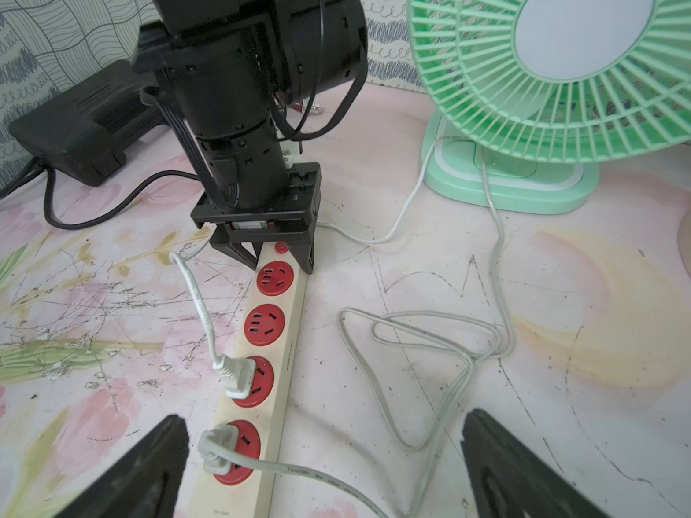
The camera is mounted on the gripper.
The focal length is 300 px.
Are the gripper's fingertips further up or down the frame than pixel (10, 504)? up
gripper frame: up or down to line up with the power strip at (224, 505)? down
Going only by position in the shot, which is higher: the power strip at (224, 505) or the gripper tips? the gripper tips
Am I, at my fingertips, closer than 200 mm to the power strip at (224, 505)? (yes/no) yes
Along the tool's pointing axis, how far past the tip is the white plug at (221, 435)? 2.5 in
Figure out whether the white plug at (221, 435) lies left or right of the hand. left
